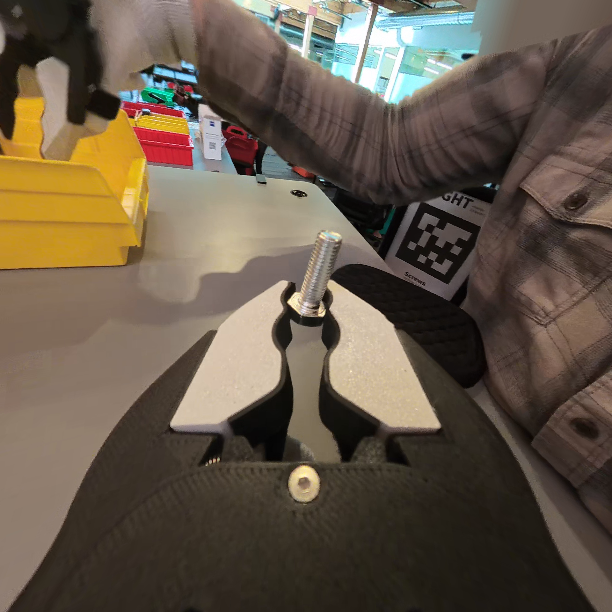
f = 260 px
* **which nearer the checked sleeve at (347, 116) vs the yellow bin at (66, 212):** The yellow bin
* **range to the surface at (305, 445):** 7.0 inches
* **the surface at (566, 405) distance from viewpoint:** 7.2 inches
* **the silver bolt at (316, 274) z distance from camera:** 3.9 inches
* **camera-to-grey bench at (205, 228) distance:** 14.1 inches
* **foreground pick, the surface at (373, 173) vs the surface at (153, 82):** The surface at (373, 173)
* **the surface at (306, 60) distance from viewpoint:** 10.7 inches
